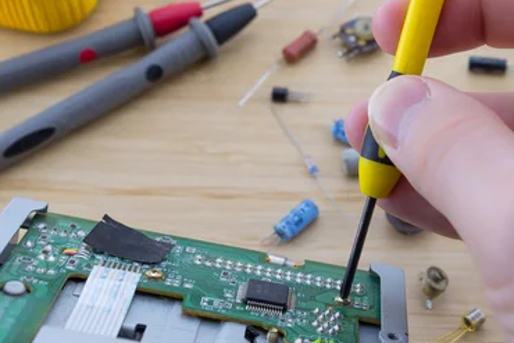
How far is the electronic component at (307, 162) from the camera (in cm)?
36.4
